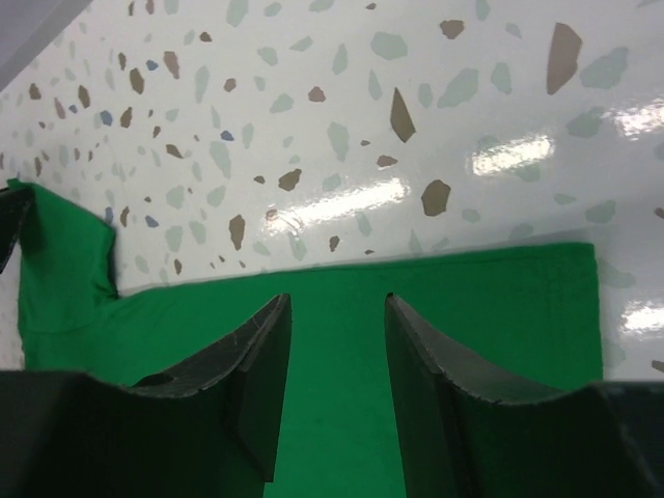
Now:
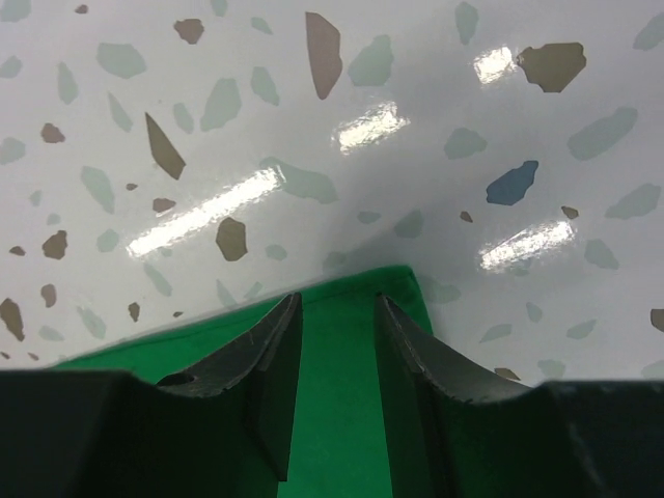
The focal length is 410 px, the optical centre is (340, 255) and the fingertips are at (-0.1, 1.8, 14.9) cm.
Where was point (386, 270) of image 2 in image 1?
[569, 246]
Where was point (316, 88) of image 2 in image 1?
[547, 85]
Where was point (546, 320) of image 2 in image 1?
out of view
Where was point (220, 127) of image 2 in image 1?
[454, 106]
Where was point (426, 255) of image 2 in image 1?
[610, 241]
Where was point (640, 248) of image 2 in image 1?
out of view
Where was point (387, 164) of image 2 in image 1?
[594, 157]
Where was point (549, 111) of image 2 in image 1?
out of view
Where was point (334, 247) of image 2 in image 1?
[525, 219]
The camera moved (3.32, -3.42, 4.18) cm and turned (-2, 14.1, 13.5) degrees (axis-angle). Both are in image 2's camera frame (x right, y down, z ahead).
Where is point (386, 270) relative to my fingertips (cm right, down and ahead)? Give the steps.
Match in image 1: (569, 246)
Lens distortion: small
Corrected for the turn = (569, 246) rotated by (2, -14.1, -13.5) degrees = (443, 196)
Shift in y = 196 - 270 = -74 px
Pixels from centre = 196 - 255 = -59 px
Depth = (focal length * move down - pixels from centre * move ahead) / shift = (410 * (-3.42) - (-59) * 4.18) / (-74) = (-1402.2 - (-246.62)) / (-74) = -1155.58 / (-74) = 15.6 cm
Right of the camera = (x - centre x) * depth / focal length = (386 - 340) * 15.6 / 410 = 1.8 cm
Down from the camera = (y - centre y) * depth / focal length = (270 - 255) * 15.6 / 410 = 0.6 cm
From the fingertips = (right, down, depth) - fingertips = (1.8, 0.6, 15.6) - (-0.1, 1.8, 14.9) = (1.9, -1.2, 0.7) cm
Between the fingers? maybe
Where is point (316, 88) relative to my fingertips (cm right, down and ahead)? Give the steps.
Match in image 1: (547, 85)
Lens distortion: small
Corrected for the turn = (547, 85) rotated by (2, -14.1, -13.5) degrees = (393, 52)
Shift in x = 393 - 316 = 77 px
Pixels from centre = 393 - 340 = 53 px
Depth = (focal length * move right - pixels from centre * move ahead) / shift = (410 * 3.32 - 53 * 4.18) / 77 = (1361.2 - 221.54) / 77 = 1139.66 / 77 = 14.8 cm
Right of the camera = (x - centre x) * depth / focal length = (316 - 340) * 14.8 / 410 = -0.9 cm
Down from the camera = (y - centre y) * depth / focal length = (88 - 255) * 14.8 / 410 = -6.0 cm
From the fingertips = (right, down, depth) - fingertips = (-0.9, -6.0, 14.8) - (-0.1, 1.8, 14.9) = (-0.8, -7.8, -0.1) cm
Between the fingers? no
